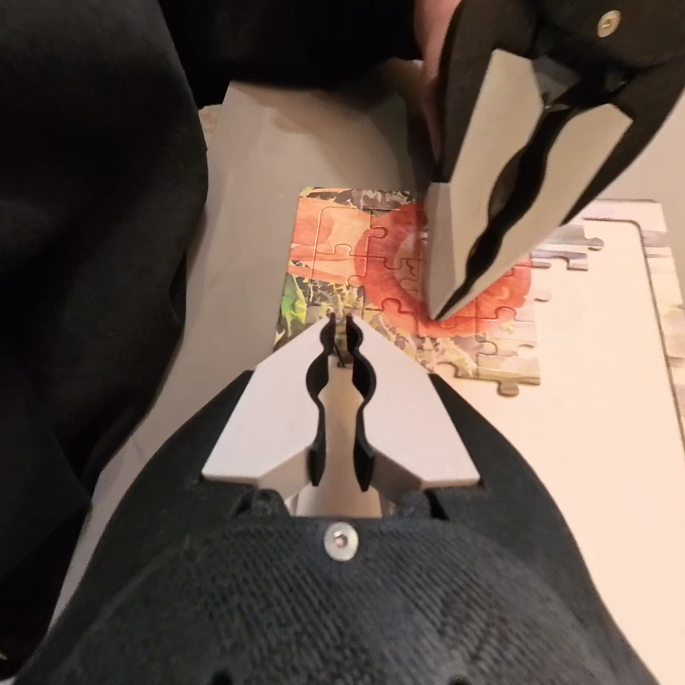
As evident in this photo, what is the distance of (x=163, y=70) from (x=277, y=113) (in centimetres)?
9.1

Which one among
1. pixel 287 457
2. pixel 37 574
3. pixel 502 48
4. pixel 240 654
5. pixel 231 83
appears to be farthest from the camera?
pixel 231 83

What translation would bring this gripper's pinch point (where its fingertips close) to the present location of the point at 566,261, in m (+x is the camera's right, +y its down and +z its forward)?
(0.128, -0.032, 0.012)

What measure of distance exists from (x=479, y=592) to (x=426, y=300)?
0.13m

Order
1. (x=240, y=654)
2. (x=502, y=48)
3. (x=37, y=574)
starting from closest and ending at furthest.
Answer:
1. (x=240, y=654)
2. (x=502, y=48)
3. (x=37, y=574)

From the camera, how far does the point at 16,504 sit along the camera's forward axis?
106mm

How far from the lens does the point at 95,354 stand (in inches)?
5.17

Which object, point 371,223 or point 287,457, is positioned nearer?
point 287,457

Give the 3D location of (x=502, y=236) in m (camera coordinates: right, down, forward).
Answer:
(0.070, -0.046, 0.125)

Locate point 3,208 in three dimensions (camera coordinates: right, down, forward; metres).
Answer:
(-0.115, -0.045, 0.097)

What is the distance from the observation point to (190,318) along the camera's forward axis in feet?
0.55

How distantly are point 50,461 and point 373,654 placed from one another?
0.15m

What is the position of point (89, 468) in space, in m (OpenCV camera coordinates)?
(-0.126, 0.063, 0.144)

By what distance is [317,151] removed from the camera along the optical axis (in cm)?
19.8

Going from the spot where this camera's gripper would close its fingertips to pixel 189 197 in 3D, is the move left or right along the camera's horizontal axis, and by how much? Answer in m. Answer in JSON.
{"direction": "left", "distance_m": 0.088}

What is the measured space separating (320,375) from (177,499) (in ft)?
0.18

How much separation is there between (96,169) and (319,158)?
126 mm

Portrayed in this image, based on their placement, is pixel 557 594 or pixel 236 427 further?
pixel 236 427

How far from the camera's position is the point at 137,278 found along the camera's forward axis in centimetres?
14.2

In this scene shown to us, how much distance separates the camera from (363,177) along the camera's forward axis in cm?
18.9

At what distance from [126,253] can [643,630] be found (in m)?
0.28

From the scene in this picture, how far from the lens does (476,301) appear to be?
6.33 inches

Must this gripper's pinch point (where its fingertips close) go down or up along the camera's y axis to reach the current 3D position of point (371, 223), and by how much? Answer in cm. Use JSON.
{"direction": "up", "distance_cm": 6.0}

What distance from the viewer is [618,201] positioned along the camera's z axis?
0.567ft

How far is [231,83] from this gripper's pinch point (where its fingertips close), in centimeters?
21.5

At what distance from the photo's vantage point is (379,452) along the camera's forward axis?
0.07 meters

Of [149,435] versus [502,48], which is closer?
[502,48]
